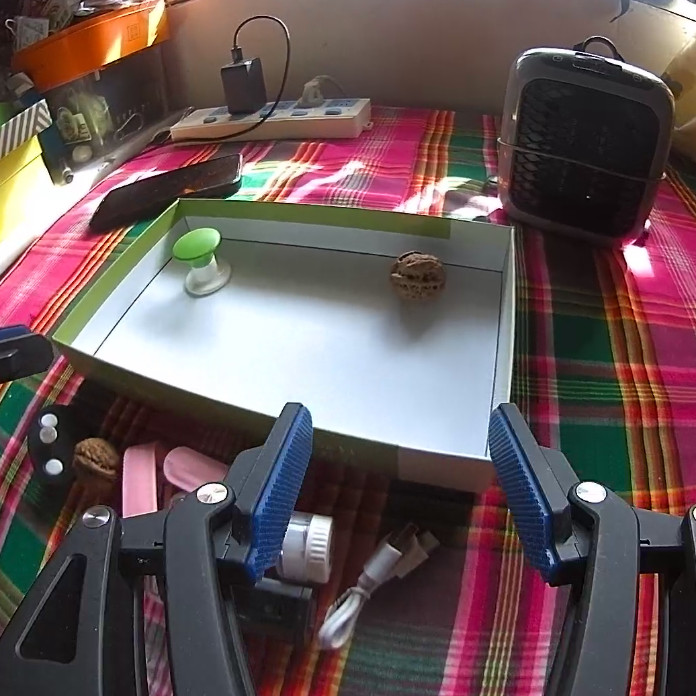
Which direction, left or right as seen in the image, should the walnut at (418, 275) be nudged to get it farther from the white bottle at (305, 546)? Right.
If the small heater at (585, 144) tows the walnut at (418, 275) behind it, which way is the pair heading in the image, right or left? Right.
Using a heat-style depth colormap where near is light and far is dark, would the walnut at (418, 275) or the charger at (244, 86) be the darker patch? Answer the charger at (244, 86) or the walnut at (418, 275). The charger.
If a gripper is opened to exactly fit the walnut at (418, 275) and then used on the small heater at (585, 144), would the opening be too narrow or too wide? Too narrow.
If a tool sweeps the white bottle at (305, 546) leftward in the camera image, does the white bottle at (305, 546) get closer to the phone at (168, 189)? Yes.
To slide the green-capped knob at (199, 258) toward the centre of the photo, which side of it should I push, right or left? Left.
